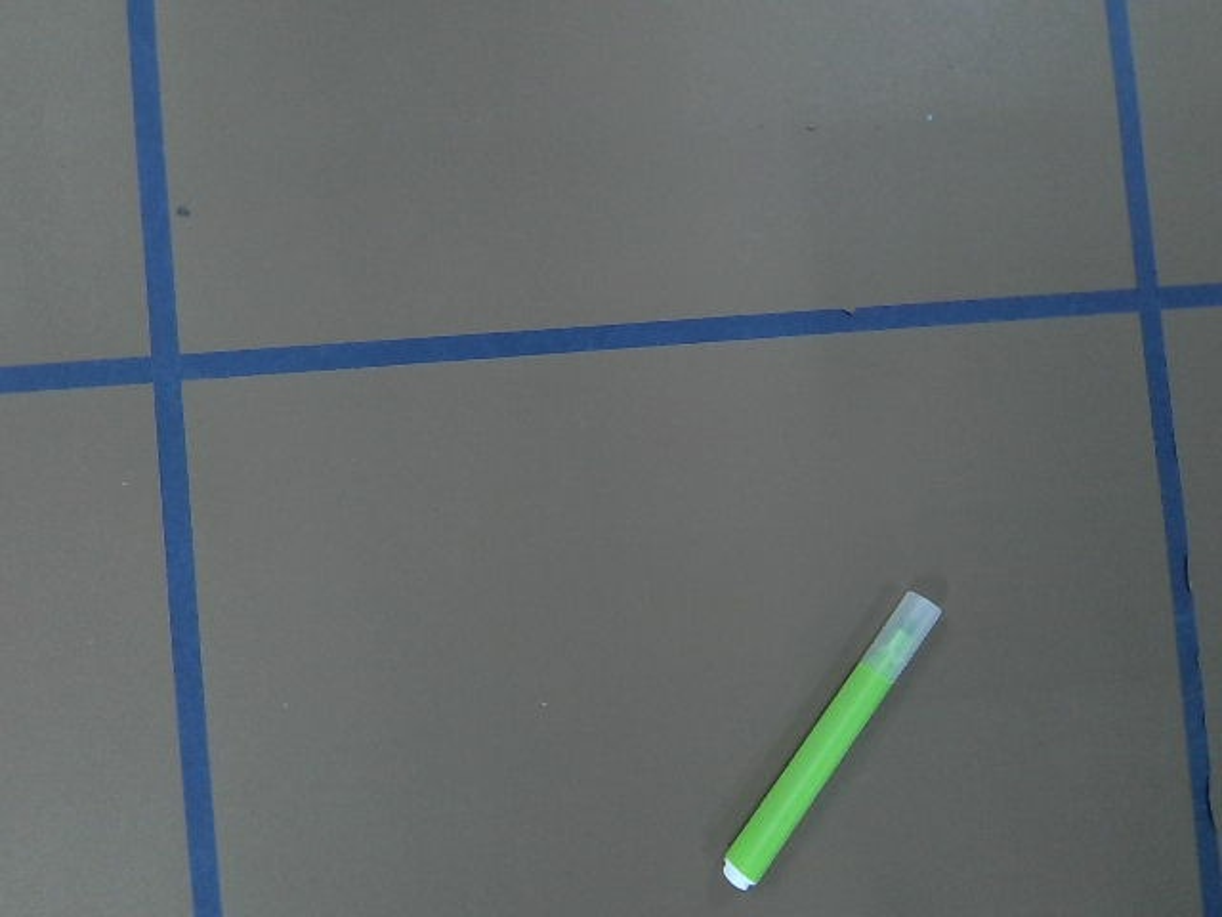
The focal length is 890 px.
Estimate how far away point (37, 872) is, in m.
0.32
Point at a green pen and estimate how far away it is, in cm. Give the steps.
Pixel: (833, 742)
Endpoints: (731, 883), (925, 599)
Apparent size = √((925 − 731)² + (883 − 599)²) = 344 px
Physical size ≈ 13.4 cm
Depth = focal length × physical size ÷ apparent size = 890 × 13.4 ÷ 344 = 34.7 cm
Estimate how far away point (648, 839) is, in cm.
34.9
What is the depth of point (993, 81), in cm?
37.7
